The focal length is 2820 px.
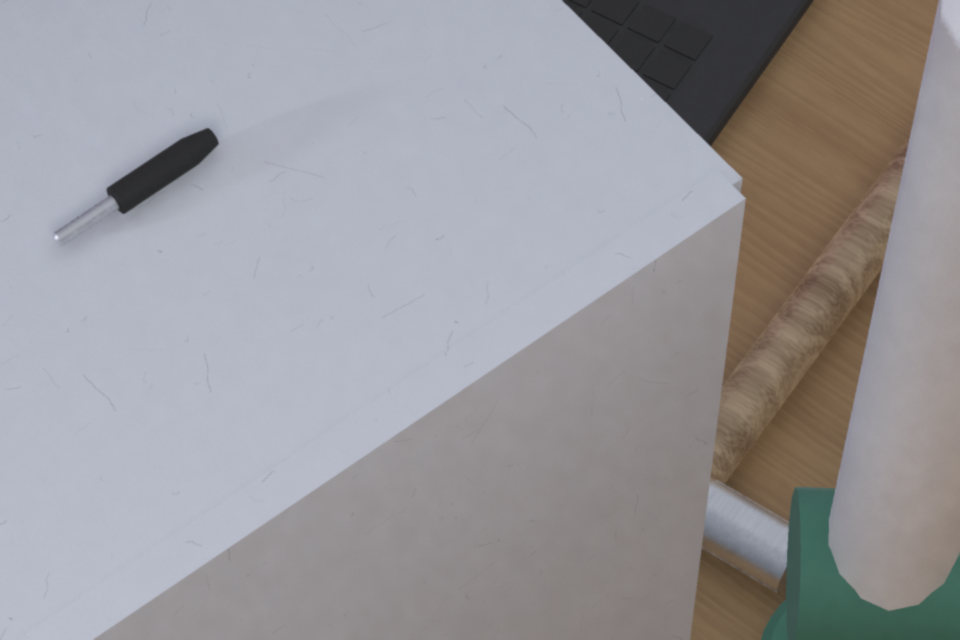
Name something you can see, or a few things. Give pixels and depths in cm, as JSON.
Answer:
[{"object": "plug", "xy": [143, 182], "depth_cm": 68.4}]

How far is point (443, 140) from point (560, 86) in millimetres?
33

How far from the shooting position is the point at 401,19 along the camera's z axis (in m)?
0.719

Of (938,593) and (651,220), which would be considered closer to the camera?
(651,220)

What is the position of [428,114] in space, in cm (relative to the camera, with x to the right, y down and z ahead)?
(-1.3, -5.1, 70.3)

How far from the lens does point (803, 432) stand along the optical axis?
1177mm

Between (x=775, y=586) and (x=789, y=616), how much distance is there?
0.305 feet

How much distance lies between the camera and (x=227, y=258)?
68.1 cm

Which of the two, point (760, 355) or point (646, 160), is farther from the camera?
point (760, 355)

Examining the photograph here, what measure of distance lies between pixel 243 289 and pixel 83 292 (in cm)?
3.8

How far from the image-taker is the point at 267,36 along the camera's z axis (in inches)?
28.21

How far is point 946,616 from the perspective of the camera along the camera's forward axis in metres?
0.991

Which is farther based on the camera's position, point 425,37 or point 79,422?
point 425,37

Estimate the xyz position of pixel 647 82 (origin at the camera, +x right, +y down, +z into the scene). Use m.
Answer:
(0.075, -0.106, 1.257)

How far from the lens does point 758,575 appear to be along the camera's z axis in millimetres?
1125

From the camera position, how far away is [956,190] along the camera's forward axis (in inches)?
30.41

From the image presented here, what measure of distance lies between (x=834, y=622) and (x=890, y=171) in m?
0.286

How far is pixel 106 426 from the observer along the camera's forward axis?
0.657 m
